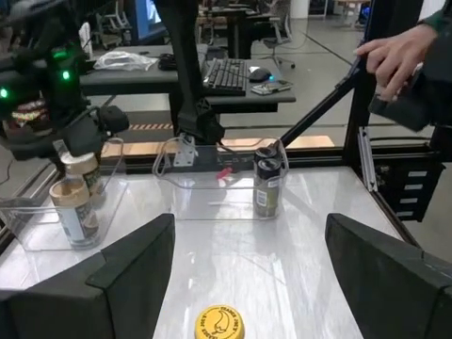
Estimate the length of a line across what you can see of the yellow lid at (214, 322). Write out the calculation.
Physical size ≈ 4.7 cm
Edge pixels: (196, 322), (242, 322)
Size in pixels = 242 − 196 = 46 px
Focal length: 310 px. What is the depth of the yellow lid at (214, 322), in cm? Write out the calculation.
Distance from the camera = focal length × physical size / size in pixels = 310 × 4.7 / 46 = 31.7 cm
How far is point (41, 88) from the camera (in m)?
0.427
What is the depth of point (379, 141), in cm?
88.6
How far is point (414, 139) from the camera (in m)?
0.855
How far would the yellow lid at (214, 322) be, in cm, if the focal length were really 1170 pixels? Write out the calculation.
Distance from the camera = focal length × physical size / size in pixels = 1170 × 4.7 / 46 = 119.5 cm
